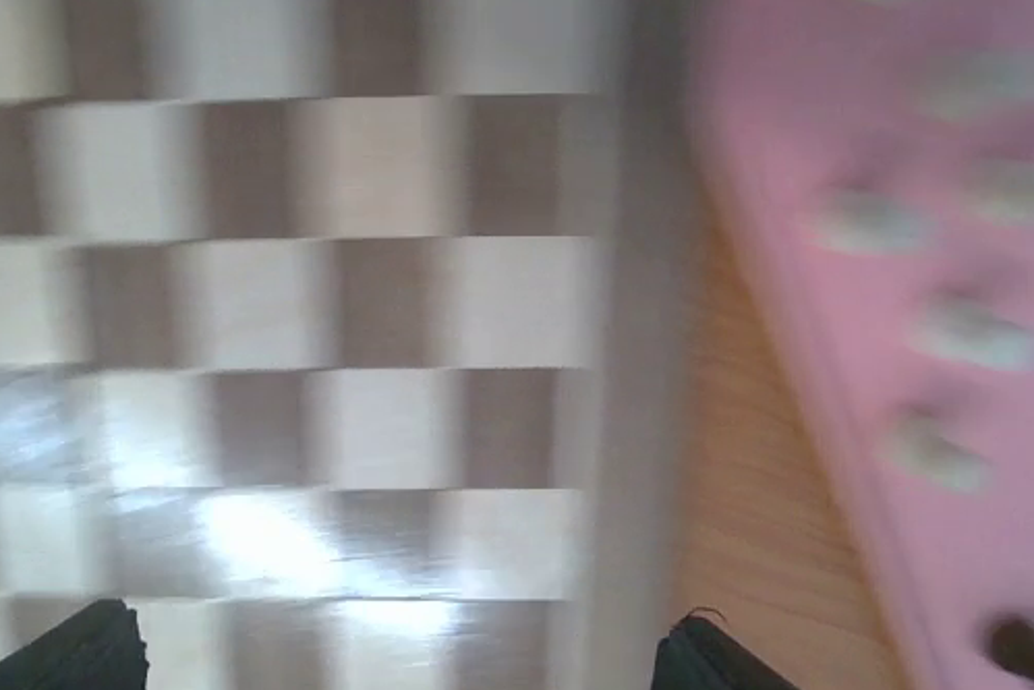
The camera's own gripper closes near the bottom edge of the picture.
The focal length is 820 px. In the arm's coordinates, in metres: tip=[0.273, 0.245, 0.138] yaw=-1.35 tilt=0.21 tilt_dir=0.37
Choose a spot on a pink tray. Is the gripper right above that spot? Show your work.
Pink tray: pixel (813, 69)
Spot straight below the gripper: (421, 409)
Error right in the image ≈ 0.091 m
Error up in the image ≈ 0.080 m
Image right, in the arm's axes = (cos(yaw), sin(yaw)) = (cos(-1.35), sin(-1.35)) = (0.219, -0.976)
Image up, in the arm's axes = (-sin(yaw), cos(yaw)) = (0.976, 0.219)
Move = error right × image right + error up × image up = 0.091 × (0.219, -0.976) + 0.080 × (0.976, 0.219) = (0.098, -0.071) m
New position = tip + move = (0.273, 0.245) + (0.098, -0.071) = (0.371, 0.174) m
Length of the move = √(0.098² + (-0.071)²) = 0.121 m
Lined up (within 0.02 m)? 0.121 ≥ 0.02, so no
